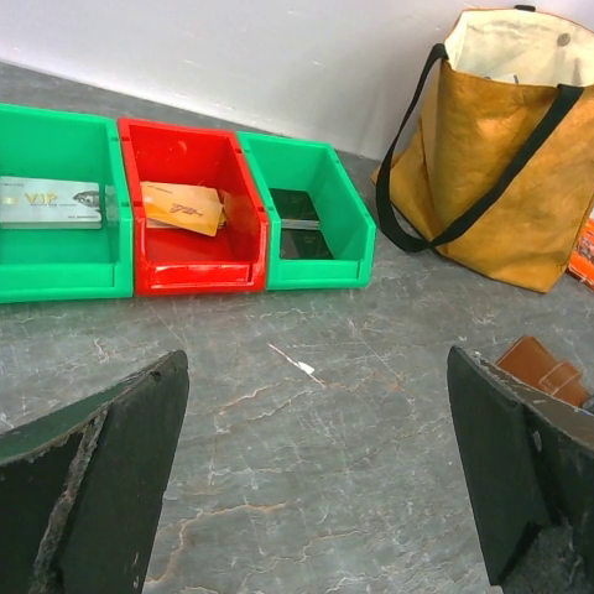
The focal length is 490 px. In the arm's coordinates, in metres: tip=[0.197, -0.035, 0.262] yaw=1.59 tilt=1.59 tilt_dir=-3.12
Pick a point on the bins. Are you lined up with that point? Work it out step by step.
Bins: pixel (198, 266)
Where the gripper would land if it went straight down: (185, 562)
Gap right in the picture ≈ -0.036 m (measured in the arm's xy plane; from this camera angle, the point appears right of the landing spot)
Gap up in the picture ≈ 0.233 m
Picture right, in the arm's axes = (cos(yaw), sin(yaw)) = (cos(1.59), sin(1.59)) = (-0.019, 1.000)
Picture up, in the arm's axes = (-sin(yaw), cos(yaw)) = (-1.000, -0.019)
Move = gap right × picture right + gap up × picture up = -0.036 × (-0.019, 1.000) + 0.233 × (-1.000, -0.019) = (-0.232, -0.040) m
Target = tip + move = (0.197, -0.035) + (-0.232, -0.040) = (-0.035, -0.075) m
Distance to move = √((-0.232)² + (-0.040)²) = 0.235 m
Lined up (within 0.02 m)? 0.235 ≥ 0.02, so no
